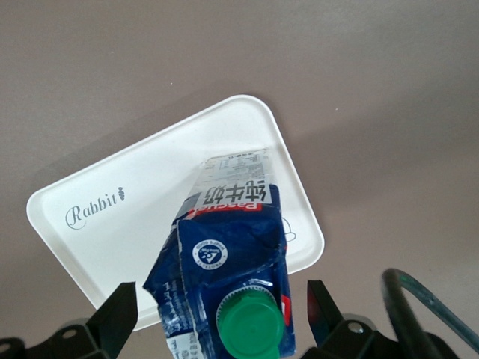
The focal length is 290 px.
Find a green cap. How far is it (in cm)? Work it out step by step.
Pixel: (250, 317)
Endpoints: (217, 323), (284, 323)
Size in pixels = 284 - 217 = 67 px
Physical size: about 2.8 cm
Distance = focal length * physical size / size in pixels = 290 * 2.8 / 67 = 12.1 cm
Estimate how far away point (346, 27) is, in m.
0.281
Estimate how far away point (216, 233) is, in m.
0.139
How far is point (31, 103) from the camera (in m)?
0.308
